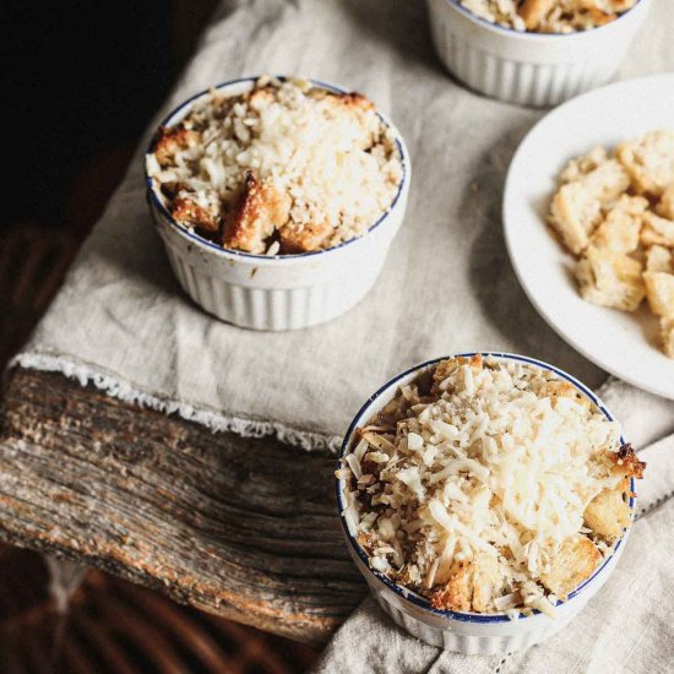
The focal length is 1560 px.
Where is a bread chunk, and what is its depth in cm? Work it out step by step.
Pixel: (586, 202)
Edges: (561, 239), (615, 161)
Apparent size = √((615 - 561)² + (239 - 161)²) = 95 px
Physical size ≈ 3.7 cm
Depth = focal length × physical size / apparent size = 1560 × 3.7 / 95 = 60.8 cm
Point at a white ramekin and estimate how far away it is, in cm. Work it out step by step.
Pixel: (467, 623)
Edges: (391, 380), (506, 652)
Apparent size = √((506 - 391)² + (652 - 380)²) = 295 px
Physical size ≈ 9.2 cm
Depth = focal length × physical size / apparent size = 1560 × 9.2 / 295 = 48.7 cm
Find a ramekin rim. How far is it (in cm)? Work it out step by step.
Pixel: (411, 593)
Edges: (403, 598), (550, 365)
Apparent size = √((550 - 403)² + (598 - 365)²) = 275 px
Physical size ≈ 8.4 cm
Depth = focal length × physical size / apparent size = 1560 × 8.4 / 275 = 47.7 cm
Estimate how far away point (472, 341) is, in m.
0.594
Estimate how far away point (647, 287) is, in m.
0.571
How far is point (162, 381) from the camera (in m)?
0.588
